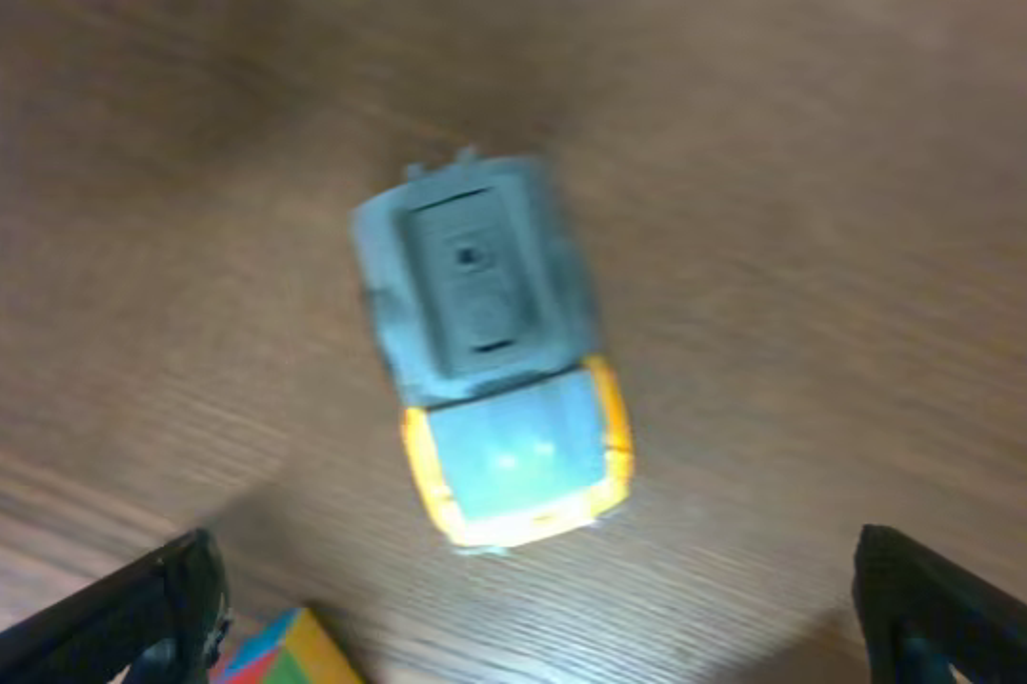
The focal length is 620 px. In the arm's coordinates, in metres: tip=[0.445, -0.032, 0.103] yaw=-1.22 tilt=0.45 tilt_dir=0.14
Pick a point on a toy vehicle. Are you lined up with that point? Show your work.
Toy vehicle: pixel (477, 281)
Going straight down, the gripper lands at: (504, 496)
Offset right in the picture ≈ -0.007 m
Offset up in the picture ≈ 0.048 m
Picture right, in the arm's axes = (cos(yaw), sin(yaw)) = (cos(-1.22), sin(-1.22)) = (0.344, -0.939)
Picture up, in the arm's axes = (-sin(yaw), cos(yaw)) = (0.939, 0.344)
Move = offset right * picture right + offset up * picture up = -0.007 * (0.344, -0.939) + 0.048 * (0.939, 0.344) = (0.043, 0.023) m
Goal = tip + move = (0.445, -0.032) + (0.043, 0.023) = (0.488, -0.009) m
Distance to move = sqrt(0.043^2 + 0.023^2) = 0.049 m
Lined up (within 0.02 m)? 0.049 >= 0.02, so no
